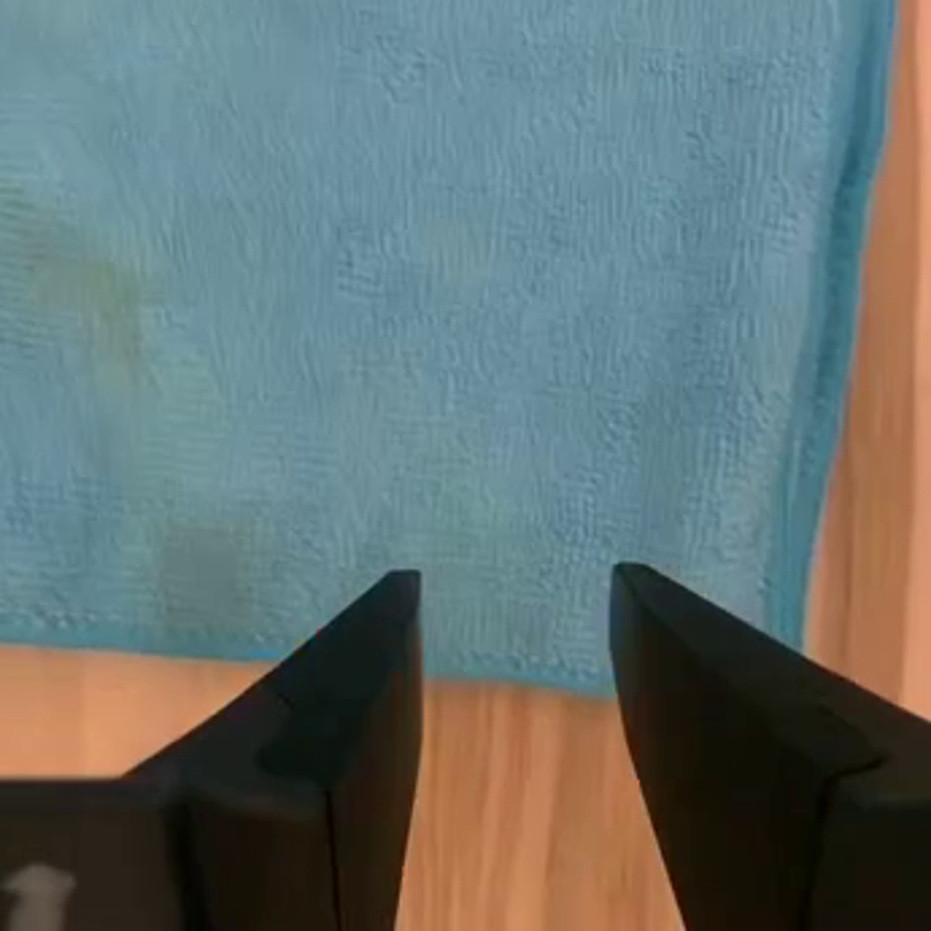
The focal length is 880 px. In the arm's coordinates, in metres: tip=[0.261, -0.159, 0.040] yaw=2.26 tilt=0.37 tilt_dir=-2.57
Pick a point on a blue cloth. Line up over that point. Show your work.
Blue cloth: at (257, 279)
Spot straight below the gripper: (473, 560)
Error right in the picture ≈ -0.039 m
Error up in the picture ≈ 0.053 m
Picture right, in the arm's axes = (cos(yaw), sin(yaw)) = (cos(2.26), sin(2.26)) = (-0.636, 0.772)
Picture up, in the arm's axes = (-sin(yaw), cos(yaw)) = (-0.772, -0.636)
Move = error right × picture right + error up × picture up = -0.039 × (-0.636, 0.772) + 0.053 × (-0.772, -0.636) = (-0.016, -0.064) m
Target = tip + move = (0.261, -0.159) + (-0.016, -0.064) = (0.245, -0.223) m
Distance to move = √((-0.016)² + (-0.064)²) = 0.066 m
Lined up to begin with (within 0.02 m)? 0.066 ≥ 0.02, so no
